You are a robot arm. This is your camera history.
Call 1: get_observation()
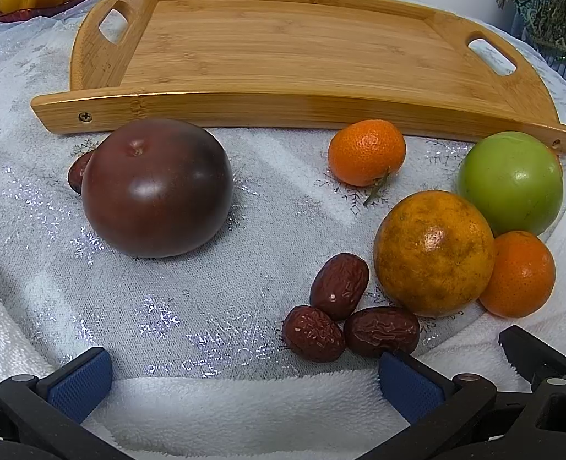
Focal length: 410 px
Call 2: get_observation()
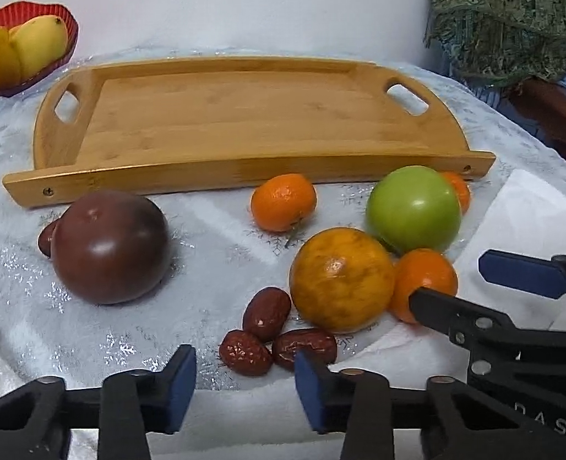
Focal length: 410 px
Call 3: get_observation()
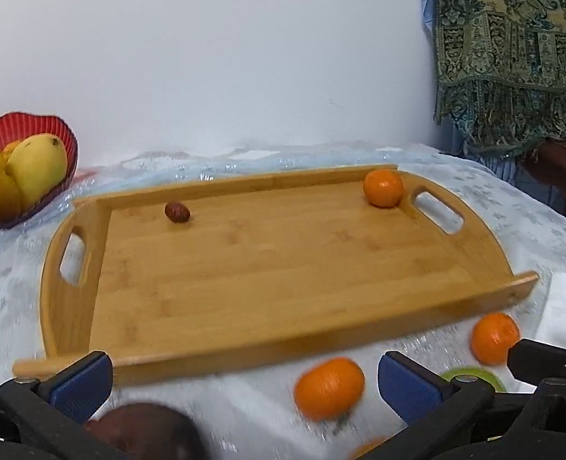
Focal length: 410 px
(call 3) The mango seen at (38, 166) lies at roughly 41.7cm from the camera.
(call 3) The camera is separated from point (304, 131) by 79.0cm.
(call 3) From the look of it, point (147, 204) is 43.0cm from the camera.
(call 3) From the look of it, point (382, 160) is 60.9cm from the camera.
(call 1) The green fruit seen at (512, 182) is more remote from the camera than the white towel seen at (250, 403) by 3.7cm.
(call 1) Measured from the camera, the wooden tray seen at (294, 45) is 30.7cm away.
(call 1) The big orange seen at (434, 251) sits 14.8cm from the camera.
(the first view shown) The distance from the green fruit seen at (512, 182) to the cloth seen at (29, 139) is 27.2cm.
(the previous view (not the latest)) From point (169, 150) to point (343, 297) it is 18.7cm.
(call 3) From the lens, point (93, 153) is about 68.8cm away.
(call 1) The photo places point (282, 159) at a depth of 22.3cm.
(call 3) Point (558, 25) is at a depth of 68.5cm.
